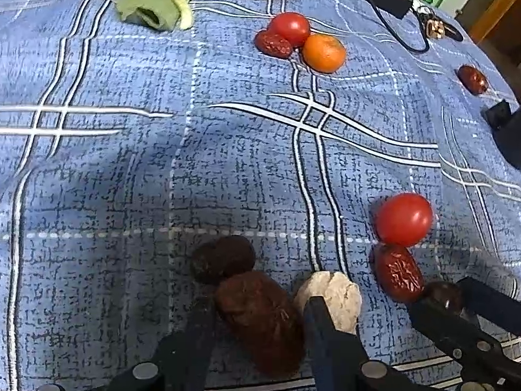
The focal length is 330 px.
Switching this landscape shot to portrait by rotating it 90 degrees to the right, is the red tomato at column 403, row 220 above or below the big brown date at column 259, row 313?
Below.
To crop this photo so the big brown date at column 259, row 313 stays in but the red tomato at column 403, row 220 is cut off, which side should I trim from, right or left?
Right.
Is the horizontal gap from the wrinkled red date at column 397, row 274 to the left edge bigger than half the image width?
Yes.
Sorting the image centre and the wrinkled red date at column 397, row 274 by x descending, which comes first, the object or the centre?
The object.
